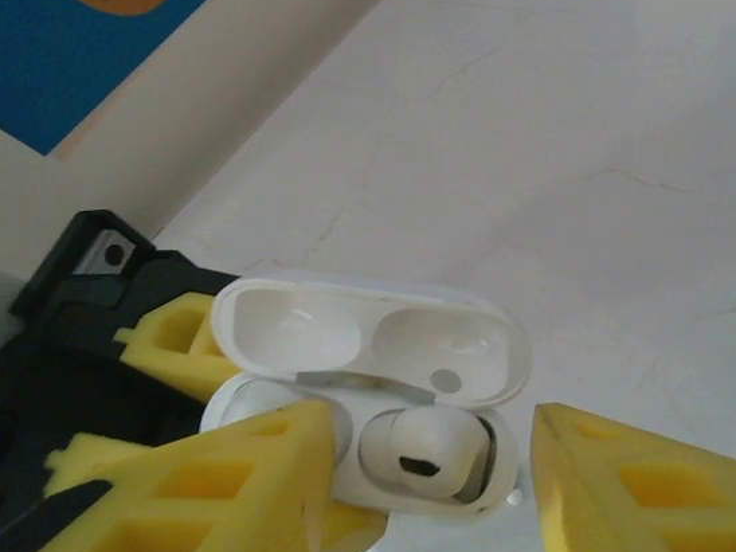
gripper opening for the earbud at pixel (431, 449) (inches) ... 0.6
